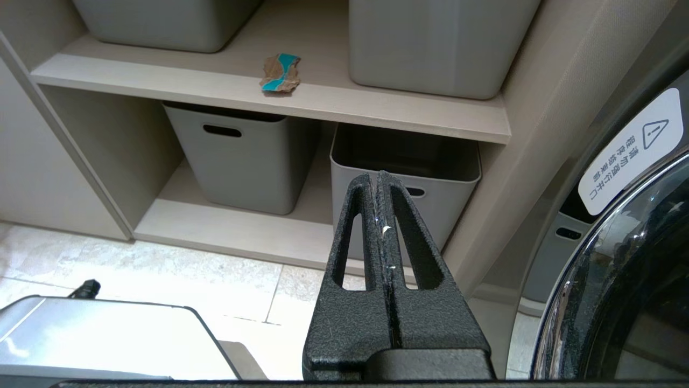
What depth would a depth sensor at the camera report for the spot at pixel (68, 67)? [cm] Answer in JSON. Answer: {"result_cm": 54.1}
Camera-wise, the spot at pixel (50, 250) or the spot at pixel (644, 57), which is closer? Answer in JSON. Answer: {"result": "spot at pixel (644, 57)"}
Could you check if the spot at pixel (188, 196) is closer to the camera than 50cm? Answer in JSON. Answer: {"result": false}
